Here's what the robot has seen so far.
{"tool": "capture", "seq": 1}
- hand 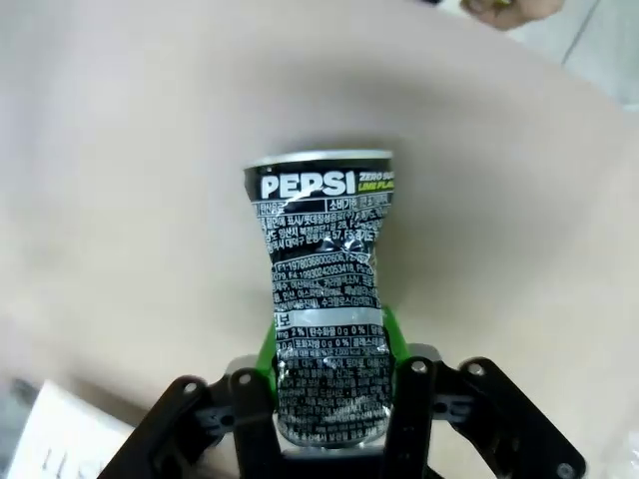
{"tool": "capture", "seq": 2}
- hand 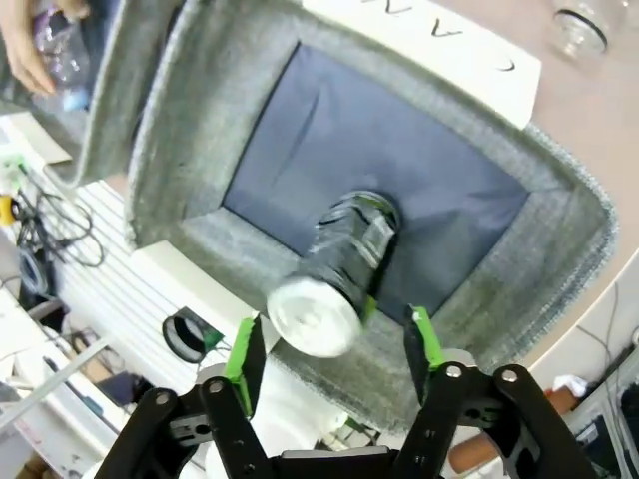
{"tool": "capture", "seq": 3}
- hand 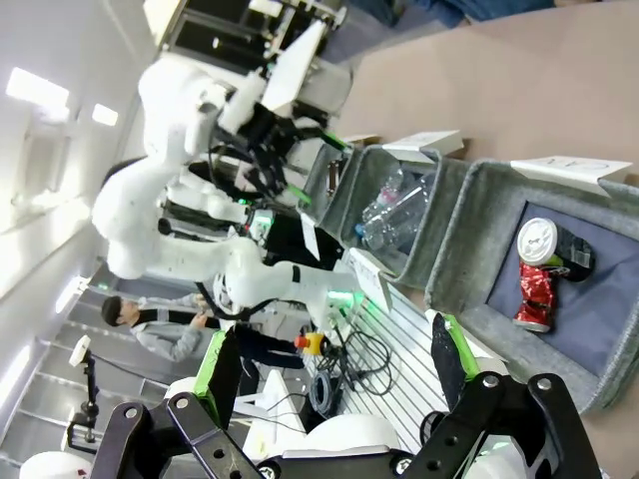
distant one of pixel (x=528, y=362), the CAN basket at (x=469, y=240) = The CAN basket at (x=469, y=240)
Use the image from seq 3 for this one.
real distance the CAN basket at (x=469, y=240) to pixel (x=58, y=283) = 423.7 cm
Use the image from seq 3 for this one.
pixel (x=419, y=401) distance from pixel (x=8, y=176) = 273.1 cm
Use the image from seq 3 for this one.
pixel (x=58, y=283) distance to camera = 331.8 cm
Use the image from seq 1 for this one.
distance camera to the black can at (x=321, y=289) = 12.6 cm
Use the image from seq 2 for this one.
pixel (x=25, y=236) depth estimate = 67.6 cm
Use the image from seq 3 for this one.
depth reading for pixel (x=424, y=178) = 68.3 cm
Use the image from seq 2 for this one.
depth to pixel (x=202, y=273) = 28.5 cm
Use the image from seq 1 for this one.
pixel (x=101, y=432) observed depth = 18.8 cm
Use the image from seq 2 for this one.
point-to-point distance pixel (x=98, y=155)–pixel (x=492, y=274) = 34.0 cm
